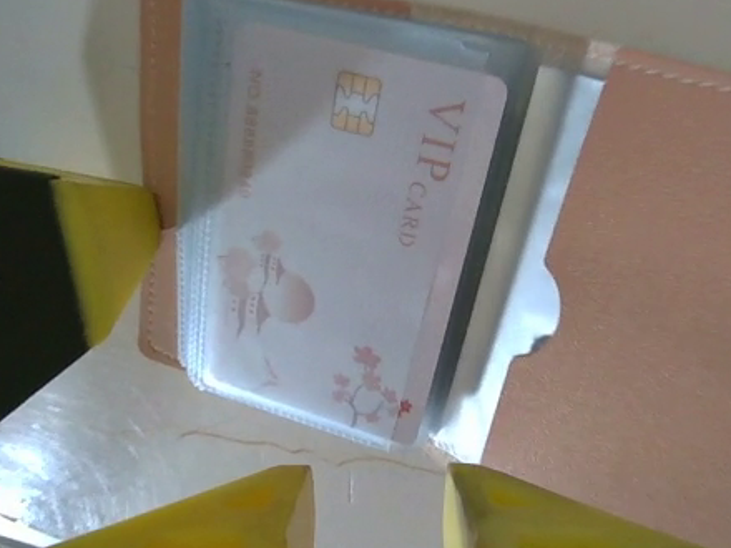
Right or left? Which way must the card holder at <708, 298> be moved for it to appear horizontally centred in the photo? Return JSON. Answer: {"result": "left"}
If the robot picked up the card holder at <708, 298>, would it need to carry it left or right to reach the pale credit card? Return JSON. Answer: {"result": "left"}
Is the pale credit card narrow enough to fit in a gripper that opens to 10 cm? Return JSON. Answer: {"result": true}
